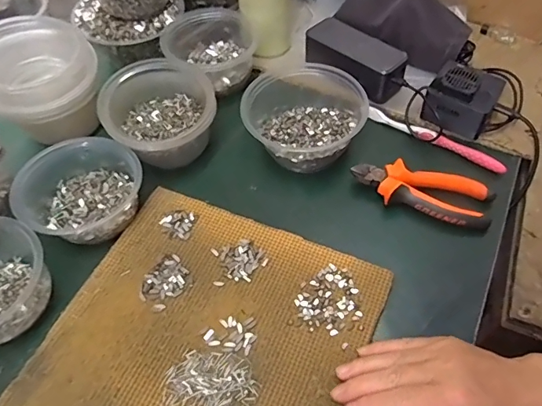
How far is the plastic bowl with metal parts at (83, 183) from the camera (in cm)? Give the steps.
Edge pixels: (10, 188), (140, 188)
Real size across the view ≈ 13.1 cm
Apparent size = 140 - 10 = 130 px
Focal length ≈ 440 px
Depth = focal length · real size / apparent size = 440 · 13.1 / 130 = 44.3 cm
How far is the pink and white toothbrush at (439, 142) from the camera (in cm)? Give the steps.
Edge pixels: (369, 111), (507, 170)
Real size across the view ≈ 18.2 cm
Apparent size = √((507 - 369)² + (170 - 111)²) = 150 px
Depth = focal length · real size / apparent size = 440 · 18.2 / 150 = 53.4 cm
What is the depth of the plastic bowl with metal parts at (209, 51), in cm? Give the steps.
Edge pixels: (160, 47), (255, 47)
Real size across the view ≈ 12.3 cm
Apparent size = 255 - 160 = 95 px
Depth = focal length · real size / apparent size = 440 · 12.3 / 95 = 57.0 cm
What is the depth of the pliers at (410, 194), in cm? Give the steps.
Edge pixels: (357, 164), (488, 201)
Real size across the view ≈ 15.1 cm
Apparent size = √((488 - 357)² + (201 - 164)²) = 136 px
Depth = focal length · real size / apparent size = 440 · 15.1 / 136 = 48.9 cm
